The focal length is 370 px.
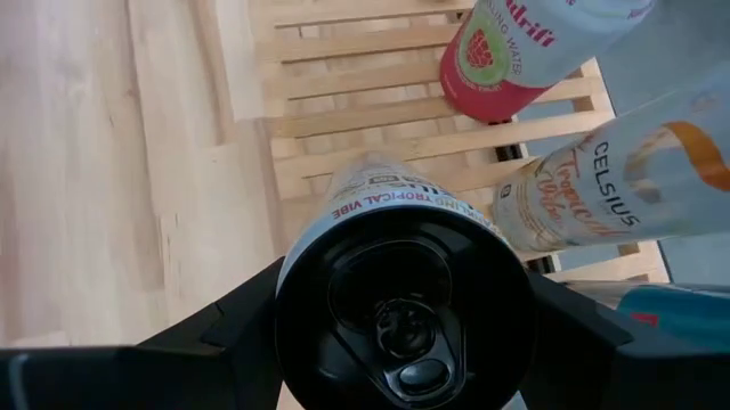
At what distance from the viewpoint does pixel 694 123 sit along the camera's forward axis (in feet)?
0.379

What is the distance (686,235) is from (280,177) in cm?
20.0

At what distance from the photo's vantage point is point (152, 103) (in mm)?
394

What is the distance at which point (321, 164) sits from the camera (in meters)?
0.235

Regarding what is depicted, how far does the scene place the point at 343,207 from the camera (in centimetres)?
7.9

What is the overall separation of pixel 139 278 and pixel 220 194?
0.113 meters

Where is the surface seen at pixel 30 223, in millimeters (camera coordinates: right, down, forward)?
(-324, 16, 356)

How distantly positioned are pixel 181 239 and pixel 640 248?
1.307ft

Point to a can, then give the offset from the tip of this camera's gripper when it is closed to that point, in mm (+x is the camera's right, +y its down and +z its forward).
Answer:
(402, 290), offset (-2, -1, -33)

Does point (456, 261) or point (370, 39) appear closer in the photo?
point (456, 261)

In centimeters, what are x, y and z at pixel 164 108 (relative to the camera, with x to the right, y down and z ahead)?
(-21.3, -10.7, 39.5)

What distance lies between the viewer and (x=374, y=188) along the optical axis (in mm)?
83

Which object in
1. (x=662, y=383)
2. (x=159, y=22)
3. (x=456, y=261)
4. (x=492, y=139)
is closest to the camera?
(x=662, y=383)

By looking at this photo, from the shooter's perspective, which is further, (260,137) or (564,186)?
(260,137)

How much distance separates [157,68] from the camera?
40.2 cm

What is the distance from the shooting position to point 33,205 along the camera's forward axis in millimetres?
359

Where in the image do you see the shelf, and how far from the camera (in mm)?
(341,114), 243 mm

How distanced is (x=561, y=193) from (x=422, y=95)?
12.0 cm

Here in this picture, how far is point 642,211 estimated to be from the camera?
0.139m
